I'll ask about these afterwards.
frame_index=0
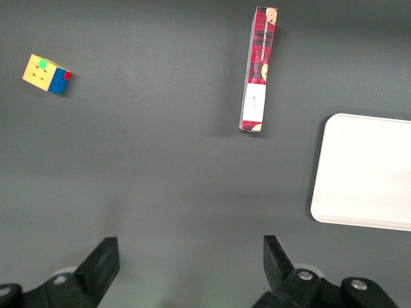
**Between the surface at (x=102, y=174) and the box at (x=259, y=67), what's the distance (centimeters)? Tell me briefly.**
Straight line: 43.1 cm.

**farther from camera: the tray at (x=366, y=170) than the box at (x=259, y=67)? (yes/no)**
Yes.

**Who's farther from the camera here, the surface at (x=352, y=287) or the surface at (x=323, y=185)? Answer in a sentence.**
The surface at (x=323, y=185) is more distant.

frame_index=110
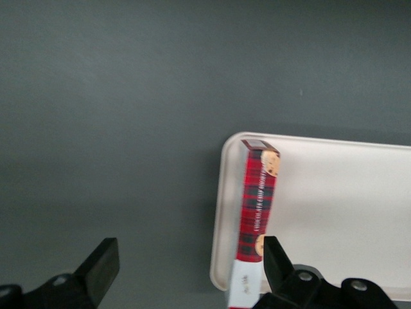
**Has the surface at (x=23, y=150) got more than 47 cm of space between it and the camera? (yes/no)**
No.

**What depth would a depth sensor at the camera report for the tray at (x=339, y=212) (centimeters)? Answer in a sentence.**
It's roughly 37.5 cm from the lens.

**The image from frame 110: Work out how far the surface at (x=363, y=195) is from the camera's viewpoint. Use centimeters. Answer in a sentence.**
The depth is 37.0 cm.

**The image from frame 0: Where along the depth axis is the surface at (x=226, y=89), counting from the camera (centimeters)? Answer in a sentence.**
I'd estimate 56.2 cm.

